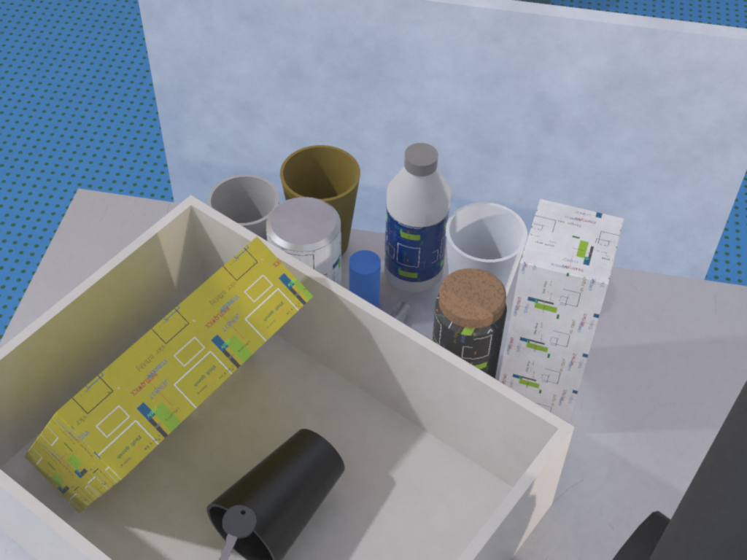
distance camera the box seen at <165, 375>
[millimetres]
=> That's 799 millimetres.
How far does the cup seen at <281, 494> lie from the point of view of this shot in millimetres?
=> It's about 841 millimetres away.
Can you tell how far the cylinder seen at <365, 275> is from the camera in millimetres?
=> Estimated at 1005 millimetres.
Is it more than 570 millimetres from the camera to pixel <171, 33>? Return a boolean.
=> True
